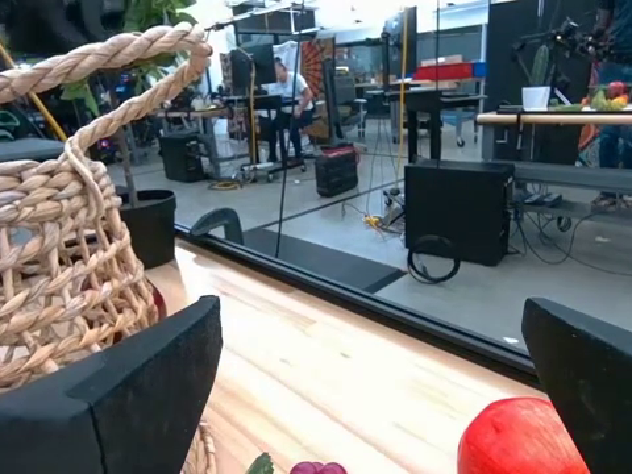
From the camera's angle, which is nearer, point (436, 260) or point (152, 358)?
point (152, 358)

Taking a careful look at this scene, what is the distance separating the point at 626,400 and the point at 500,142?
10.033 feet

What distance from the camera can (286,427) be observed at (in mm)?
319

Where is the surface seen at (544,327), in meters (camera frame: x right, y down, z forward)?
(0.053, 0.021, 0.095)

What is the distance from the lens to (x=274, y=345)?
424 millimetres

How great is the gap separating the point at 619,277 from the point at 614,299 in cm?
29.5

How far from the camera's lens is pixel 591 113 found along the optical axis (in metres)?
2.289

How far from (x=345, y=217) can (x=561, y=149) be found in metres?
1.697

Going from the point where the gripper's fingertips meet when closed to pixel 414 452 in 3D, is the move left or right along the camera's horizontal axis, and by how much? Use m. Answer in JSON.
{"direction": "right", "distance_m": 0.051}

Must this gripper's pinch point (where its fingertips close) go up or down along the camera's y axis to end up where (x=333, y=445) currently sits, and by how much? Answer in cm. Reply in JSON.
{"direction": "down", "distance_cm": 12.9}

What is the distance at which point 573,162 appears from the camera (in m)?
2.675

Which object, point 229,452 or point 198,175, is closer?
point 229,452

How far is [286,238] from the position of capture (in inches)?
128.88

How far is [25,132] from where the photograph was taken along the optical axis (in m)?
1.524

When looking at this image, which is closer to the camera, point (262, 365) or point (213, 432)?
point (213, 432)

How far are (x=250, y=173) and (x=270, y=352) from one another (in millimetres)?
4909

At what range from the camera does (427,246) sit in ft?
9.223

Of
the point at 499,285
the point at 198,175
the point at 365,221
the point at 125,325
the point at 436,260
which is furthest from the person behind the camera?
the point at 198,175

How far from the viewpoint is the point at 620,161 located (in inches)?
99.26

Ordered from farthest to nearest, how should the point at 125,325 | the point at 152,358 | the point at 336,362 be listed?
the point at 336,362
the point at 125,325
the point at 152,358

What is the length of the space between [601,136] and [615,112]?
321mm

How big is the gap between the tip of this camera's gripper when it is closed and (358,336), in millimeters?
331

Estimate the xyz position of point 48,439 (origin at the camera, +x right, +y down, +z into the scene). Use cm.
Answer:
(-3.1, 2.4, 5.1)

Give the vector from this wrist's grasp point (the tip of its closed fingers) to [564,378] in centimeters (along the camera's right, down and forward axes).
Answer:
(3.7, 1.2, -2.0)

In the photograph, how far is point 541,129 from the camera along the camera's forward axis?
2.678m

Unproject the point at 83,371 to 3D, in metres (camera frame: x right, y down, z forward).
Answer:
(-0.036, 0.021, 0.067)

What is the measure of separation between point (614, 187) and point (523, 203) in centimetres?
58.0
